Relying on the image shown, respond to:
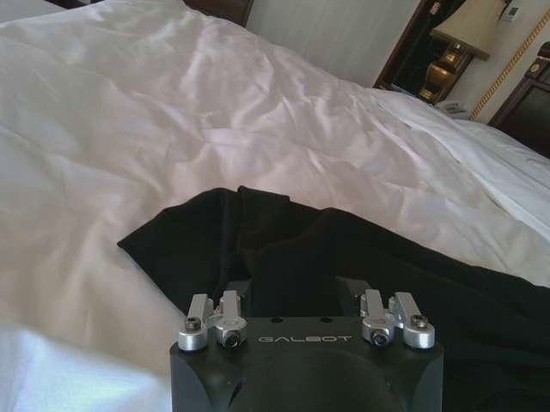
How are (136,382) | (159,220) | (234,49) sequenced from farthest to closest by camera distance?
(234,49) > (159,220) > (136,382)

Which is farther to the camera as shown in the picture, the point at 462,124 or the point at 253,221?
the point at 462,124

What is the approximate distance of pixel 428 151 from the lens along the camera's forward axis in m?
0.957

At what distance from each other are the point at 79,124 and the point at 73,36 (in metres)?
0.258

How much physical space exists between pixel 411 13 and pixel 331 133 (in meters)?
3.388

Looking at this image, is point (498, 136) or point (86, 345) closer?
point (86, 345)

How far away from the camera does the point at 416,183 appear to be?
707 millimetres

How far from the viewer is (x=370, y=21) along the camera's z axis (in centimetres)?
332.5

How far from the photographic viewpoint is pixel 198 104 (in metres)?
0.565

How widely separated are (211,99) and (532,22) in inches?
98.14

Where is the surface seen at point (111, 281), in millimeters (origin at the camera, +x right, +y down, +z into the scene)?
(-112, 48, 228)

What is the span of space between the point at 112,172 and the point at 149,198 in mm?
45

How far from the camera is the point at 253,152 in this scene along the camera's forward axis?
0.466 meters

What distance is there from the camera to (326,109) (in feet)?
2.801

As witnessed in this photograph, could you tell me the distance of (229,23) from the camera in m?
1.392

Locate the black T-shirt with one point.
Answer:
(361,267)

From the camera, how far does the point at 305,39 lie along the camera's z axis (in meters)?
3.355

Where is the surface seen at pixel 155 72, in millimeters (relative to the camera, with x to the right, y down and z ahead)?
(-210, -239, 583)
